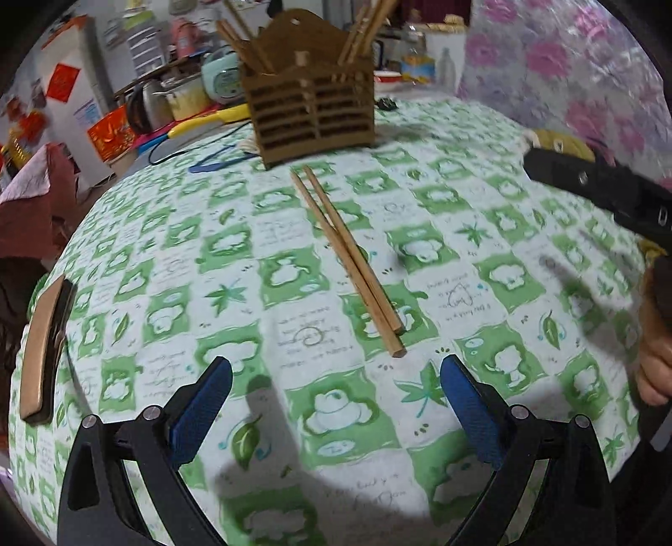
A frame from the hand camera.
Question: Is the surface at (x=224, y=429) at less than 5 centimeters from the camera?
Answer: nope

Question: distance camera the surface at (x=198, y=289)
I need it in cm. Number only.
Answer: 16.6

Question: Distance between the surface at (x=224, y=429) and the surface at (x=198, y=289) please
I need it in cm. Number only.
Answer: 10.1

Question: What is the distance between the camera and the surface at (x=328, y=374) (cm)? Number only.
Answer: 12.4

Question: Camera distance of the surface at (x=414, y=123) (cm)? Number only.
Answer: 34.6

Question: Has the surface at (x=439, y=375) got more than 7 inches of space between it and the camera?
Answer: nope

